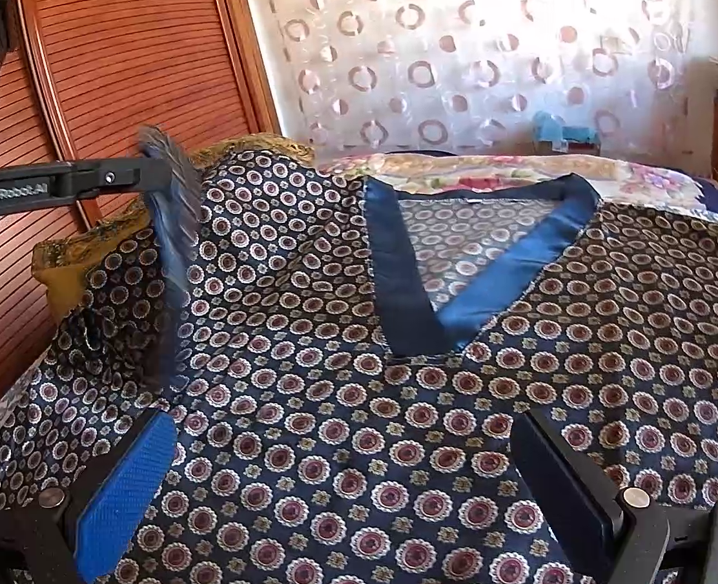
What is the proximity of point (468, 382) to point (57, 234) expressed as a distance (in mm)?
882

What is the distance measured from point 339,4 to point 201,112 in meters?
1.161

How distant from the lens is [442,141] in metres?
1.876

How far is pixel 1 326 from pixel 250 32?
75.15 inches

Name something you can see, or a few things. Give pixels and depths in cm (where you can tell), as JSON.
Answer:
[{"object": "sleeve", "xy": [177, 245]}, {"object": "dark blue shirt", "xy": [474, 375], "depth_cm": 18.8}, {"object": "wooden wardrobe doors", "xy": [86, 19], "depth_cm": 59.8}]

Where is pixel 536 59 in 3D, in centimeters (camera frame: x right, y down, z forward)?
(82.5, -106.5, 147.9)

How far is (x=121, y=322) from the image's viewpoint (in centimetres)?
24.2

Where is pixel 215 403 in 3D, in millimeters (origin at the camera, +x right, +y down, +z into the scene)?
(-81, 63, 210)

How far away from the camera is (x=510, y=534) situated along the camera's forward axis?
0.406 feet

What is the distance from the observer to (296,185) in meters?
0.353

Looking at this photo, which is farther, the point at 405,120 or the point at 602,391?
the point at 405,120

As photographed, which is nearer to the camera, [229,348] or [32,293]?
[229,348]

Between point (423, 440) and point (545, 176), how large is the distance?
42.83 inches

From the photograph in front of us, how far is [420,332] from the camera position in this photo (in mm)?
215

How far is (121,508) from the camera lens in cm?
6.8

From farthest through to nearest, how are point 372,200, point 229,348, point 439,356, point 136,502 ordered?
point 372,200 > point 229,348 > point 439,356 > point 136,502

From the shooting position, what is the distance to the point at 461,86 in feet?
5.535

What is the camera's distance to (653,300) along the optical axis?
204 mm
